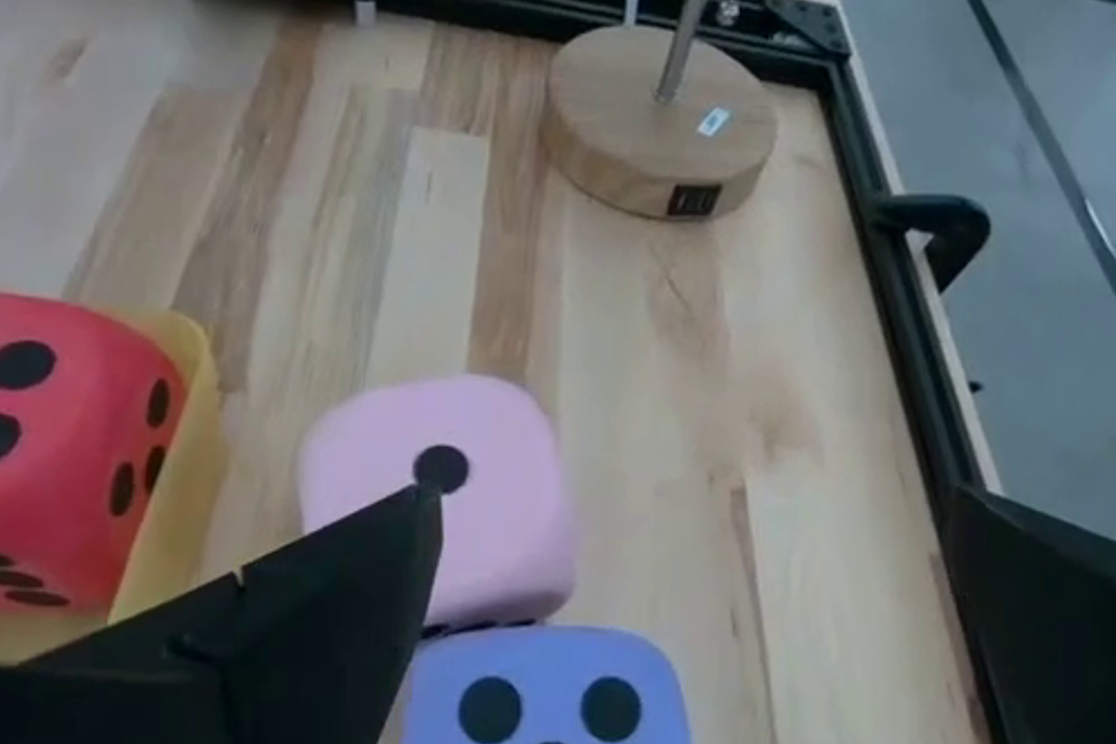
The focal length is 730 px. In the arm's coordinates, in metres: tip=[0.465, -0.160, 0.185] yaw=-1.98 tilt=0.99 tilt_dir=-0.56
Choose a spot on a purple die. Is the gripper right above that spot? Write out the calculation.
Purple die: at (545, 702)
Where the gripper would land: (573, 686)
Gap right in the image ≈ -0.008 m
Gap up in the image ≈ -0.004 m
Image right, in the arm's axes = (cos(yaw), sin(yaw)) = (cos(-1.98), sin(-1.98)) = (-0.398, -0.917)
Image up, in the arm's axes = (-sin(yaw), cos(yaw)) = (0.917, -0.398)
Move = gap right · image right + gap up · image up = -0.008 · (-0.398, -0.917) + (-0.004) · (0.917, -0.398) = (0.000, 0.009) m
New position = tip + move = (0.465, -0.160) + (0.000, 0.009) = (0.465, -0.151) m
Length of the move = √(0.000² + 0.009²) = 0.009 m
Lined up (within 0.02 m)? 0.009 < 0.02, so yes
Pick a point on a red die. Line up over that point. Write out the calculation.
Red die: at (48, 391)
Where the gripper would land: (573, 686)
Gap right in the image ≈ -0.158 m
Gap up in the image ≈ 0.070 m
Image right, in the arm's axes = (cos(yaw), sin(yaw)) = (cos(-1.98), sin(-1.98)) = (-0.398, -0.917)
Image up, in the arm's axes = (-sin(yaw), cos(yaw)) = (0.917, -0.398)
Move = gap right · image right + gap up · image up = -0.158 · (-0.398, -0.917) + 0.070 · (0.917, -0.398) = (0.127, 0.117) m
New position = tip + move = (0.465, -0.160) + (0.127, 0.117) = (0.592, -0.043) m
Length of the move = √(0.127² + 0.117²) = 0.173 m
Lined up before moving (within 0.02 m)? 0.173 ≥ 0.02, so no
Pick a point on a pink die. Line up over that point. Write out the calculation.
Pink die: at (456, 433)
Where the gripper would land: (573, 686)
Gap right in the image ≈ -0.042 m
Gap up in the image ≈ 0.074 m
Image right, in the arm's axes = (cos(yaw), sin(yaw)) = (cos(-1.98), sin(-1.98)) = (-0.398, -0.917)
Image up, in the arm's axes = (-sin(yaw), cos(yaw)) = (0.917, -0.398)
Move = gap right · image right + gap up · image up = -0.042 · (-0.398, -0.917) + 0.074 · (0.917, -0.398) = (0.085, 0.009) m
New position = tip + move = (0.465, -0.160) + (0.085, 0.009) = (0.550, -0.151) m
Length of the move = √(0.085² + 0.009²) = 0.085 m
Lined up before moving (within 0.02 m)? 0.085 ≥ 0.02, so no
